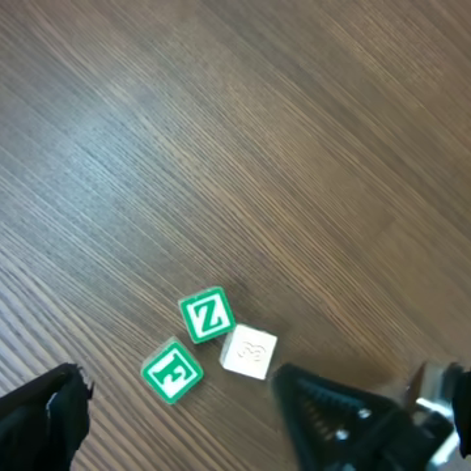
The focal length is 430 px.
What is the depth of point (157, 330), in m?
0.30
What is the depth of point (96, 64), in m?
0.31
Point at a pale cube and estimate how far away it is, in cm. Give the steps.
Pixel: (249, 353)
Edges: (224, 343), (271, 359)
Apparent size = √((271 - 224)² + (359 - 343)²) = 50 px
Real size ≈ 3.4 cm
Depth = focal length · real size / apparent size = 430 · 3.4 / 50 = 29.2 cm
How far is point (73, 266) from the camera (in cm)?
29.0
